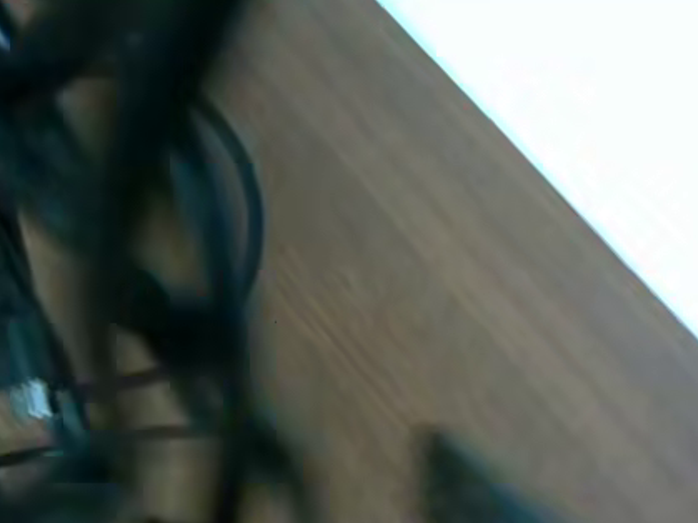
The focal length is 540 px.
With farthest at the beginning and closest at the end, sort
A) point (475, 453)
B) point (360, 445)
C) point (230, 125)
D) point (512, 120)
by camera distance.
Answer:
1. point (512, 120)
2. point (230, 125)
3. point (475, 453)
4. point (360, 445)

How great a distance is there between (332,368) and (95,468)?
230 millimetres

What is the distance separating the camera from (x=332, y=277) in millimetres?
331

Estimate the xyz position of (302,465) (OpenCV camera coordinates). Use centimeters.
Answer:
(-2.4, 10.3, 27.6)

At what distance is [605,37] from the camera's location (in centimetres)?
37.6

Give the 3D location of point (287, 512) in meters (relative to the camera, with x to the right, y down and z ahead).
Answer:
(-0.030, 0.122, 0.263)

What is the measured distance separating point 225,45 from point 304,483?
0.297 metres

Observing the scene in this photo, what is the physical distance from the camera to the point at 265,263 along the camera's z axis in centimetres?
31.7

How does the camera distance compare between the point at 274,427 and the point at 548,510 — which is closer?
the point at 274,427

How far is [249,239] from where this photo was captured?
320mm

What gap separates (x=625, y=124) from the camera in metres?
0.396

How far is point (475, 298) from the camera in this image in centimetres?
36.8

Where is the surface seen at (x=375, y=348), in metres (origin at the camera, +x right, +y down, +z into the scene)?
(0.014, 0.051, 0.322)

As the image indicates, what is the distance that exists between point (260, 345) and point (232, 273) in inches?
1.75

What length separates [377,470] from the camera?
29.1 cm

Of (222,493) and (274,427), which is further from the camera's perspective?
(274,427)

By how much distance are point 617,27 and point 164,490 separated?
38.4 cm

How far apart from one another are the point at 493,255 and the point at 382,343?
116mm

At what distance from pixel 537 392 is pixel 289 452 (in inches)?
6.53

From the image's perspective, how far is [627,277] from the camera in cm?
43.4

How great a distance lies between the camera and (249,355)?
289 mm

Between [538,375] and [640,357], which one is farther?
[640,357]

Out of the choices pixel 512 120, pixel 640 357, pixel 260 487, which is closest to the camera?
pixel 260 487
